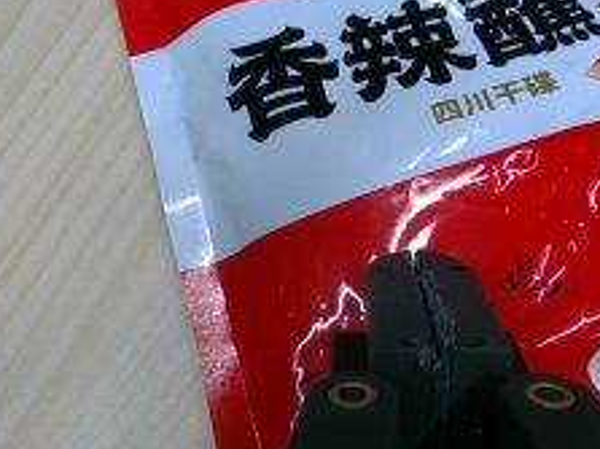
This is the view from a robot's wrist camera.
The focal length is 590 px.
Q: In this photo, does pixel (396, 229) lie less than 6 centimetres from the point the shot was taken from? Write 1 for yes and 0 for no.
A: 0
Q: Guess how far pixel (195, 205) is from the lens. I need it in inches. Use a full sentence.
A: From the lens, pixel (195, 205) is about 5.7 inches away.
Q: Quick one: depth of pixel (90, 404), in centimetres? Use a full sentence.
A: Along the camera's viewing axis, pixel (90, 404) is 13.6 centimetres out.
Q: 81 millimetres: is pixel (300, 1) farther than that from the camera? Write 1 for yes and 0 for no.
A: 1
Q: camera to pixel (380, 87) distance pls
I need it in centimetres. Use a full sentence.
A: Seen from the camera, pixel (380, 87) lies at a depth of 13.2 centimetres.
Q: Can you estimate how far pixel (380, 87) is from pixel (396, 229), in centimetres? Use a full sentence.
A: The Euclidean distance from pixel (396, 229) to pixel (380, 87) measures 4.1 centimetres.
